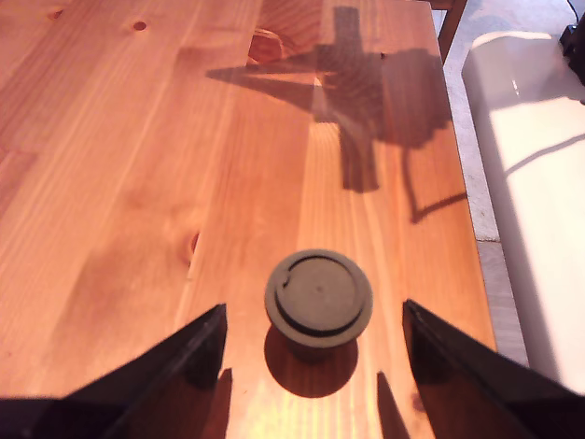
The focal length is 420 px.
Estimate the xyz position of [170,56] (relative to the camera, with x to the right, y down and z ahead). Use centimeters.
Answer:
(-8.3, -11.1, 29.1)

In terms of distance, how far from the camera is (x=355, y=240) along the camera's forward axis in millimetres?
205

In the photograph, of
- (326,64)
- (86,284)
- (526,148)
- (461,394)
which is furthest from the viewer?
(326,64)

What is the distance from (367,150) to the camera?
0.244 meters

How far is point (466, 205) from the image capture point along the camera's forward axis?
222 mm

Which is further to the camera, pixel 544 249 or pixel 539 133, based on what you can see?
pixel 539 133

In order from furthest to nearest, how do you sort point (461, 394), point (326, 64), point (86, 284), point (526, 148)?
point (326, 64), point (526, 148), point (86, 284), point (461, 394)

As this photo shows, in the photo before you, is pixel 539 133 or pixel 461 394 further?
pixel 539 133

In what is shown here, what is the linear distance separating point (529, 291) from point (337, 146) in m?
0.122

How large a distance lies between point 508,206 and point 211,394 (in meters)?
0.173

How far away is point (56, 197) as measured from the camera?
21.3 cm

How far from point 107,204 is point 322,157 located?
0.115 metres

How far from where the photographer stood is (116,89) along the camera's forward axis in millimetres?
267

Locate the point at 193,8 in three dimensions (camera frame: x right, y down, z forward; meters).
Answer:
(-0.077, -0.164, 0.331)

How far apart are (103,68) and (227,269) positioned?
0.580 ft

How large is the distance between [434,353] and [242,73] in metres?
0.232

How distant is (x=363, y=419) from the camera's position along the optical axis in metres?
0.156

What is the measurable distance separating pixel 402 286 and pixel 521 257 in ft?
0.191

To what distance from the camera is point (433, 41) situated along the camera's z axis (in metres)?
0.318

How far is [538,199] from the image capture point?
0.691 feet

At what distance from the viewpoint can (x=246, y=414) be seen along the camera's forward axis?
156 mm

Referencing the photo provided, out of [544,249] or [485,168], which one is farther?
[485,168]

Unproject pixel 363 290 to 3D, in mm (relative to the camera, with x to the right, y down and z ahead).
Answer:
(24, 24, 141)
